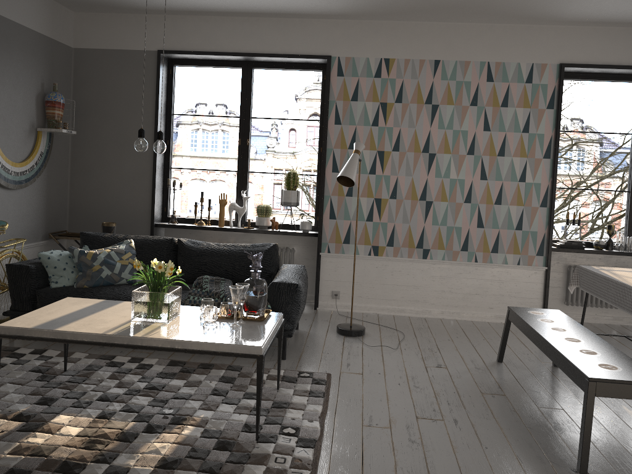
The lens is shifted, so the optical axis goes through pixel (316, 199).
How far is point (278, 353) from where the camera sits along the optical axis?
3465 millimetres

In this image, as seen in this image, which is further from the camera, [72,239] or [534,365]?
[72,239]

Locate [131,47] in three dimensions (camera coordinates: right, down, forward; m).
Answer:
(-1.95, -1.61, 5.79)

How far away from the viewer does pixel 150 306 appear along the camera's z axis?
3.09 meters

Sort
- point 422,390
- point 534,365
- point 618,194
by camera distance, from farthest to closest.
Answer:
1. point 618,194
2. point 534,365
3. point 422,390

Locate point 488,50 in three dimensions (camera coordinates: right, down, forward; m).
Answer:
(1.73, -1.50, 5.47)

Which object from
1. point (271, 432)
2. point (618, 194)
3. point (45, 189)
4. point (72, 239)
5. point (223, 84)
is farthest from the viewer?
point (223, 84)

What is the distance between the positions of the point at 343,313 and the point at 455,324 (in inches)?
44.1

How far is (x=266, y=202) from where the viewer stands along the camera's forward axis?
122ft

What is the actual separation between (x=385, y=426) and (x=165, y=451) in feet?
3.95

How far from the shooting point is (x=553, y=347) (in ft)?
10.5

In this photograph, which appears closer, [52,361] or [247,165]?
[52,361]

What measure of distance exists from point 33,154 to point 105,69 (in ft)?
4.05

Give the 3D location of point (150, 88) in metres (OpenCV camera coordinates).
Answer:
(-1.76, -1.18, 5.79)

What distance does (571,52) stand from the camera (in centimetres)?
541

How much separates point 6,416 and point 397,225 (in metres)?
3.78

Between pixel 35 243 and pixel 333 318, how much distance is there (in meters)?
3.00

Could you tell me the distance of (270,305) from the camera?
13.4 feet

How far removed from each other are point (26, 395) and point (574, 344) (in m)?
3.26

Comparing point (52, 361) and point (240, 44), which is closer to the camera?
point (52, 361)

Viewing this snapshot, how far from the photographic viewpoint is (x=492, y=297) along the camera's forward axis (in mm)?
5554

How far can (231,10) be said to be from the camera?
17.9ft

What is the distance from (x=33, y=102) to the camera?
5207 mm
